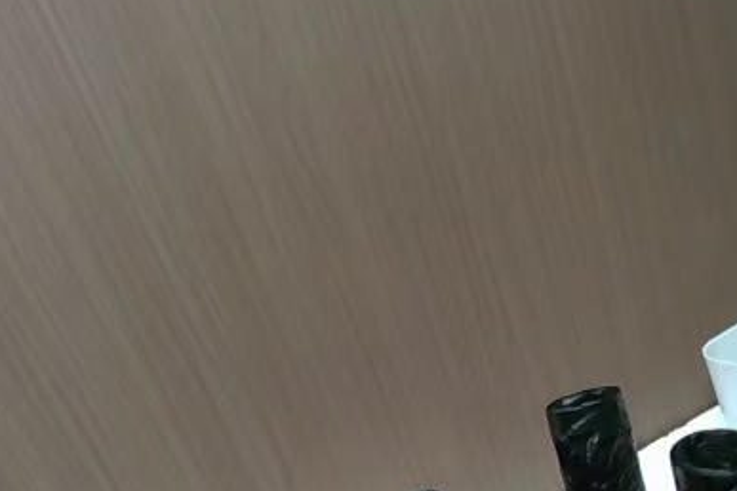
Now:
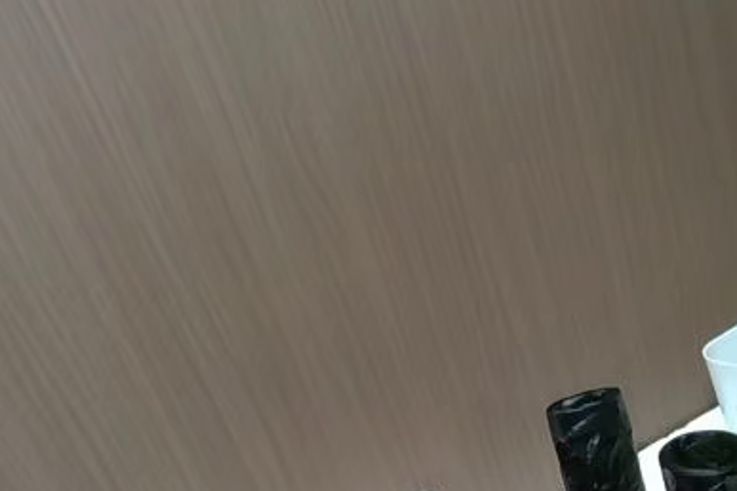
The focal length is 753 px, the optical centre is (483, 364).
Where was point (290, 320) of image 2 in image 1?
[289, 319]
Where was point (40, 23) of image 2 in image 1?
[39, 22]
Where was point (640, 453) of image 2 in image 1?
[640, 452]
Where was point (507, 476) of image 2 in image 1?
[507, 476]
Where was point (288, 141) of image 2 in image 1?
[287, 140]
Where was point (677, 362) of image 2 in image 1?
[675, 361]
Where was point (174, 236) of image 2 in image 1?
[173, 235]
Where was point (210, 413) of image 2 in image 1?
[209, 412]
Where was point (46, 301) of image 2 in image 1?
[45, 300]
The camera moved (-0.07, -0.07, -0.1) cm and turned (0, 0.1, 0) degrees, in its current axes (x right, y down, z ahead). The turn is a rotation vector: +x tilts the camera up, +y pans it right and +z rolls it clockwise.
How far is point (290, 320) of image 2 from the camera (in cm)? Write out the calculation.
Match in image 1: (289, 319)
Lens distortion: small
Without the rotation = (289, 319) rotated by (0, -0.1, 0) degrees = (288, 319)
Disparity in x = 288 - 290 = -2 px, too small to triangulate
Depth ≈ 53.7 cm
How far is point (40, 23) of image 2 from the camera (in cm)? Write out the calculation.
Match in image 1: (39, 22)
Lens distortion: small
Without the rotation = (39, 22) rotated by (0, -0.1, 0) degrees = (37, 22)
Disparity in x = 37 - 40 = -3 px, too small to triangulate
Depth ≈ 44.0 cm
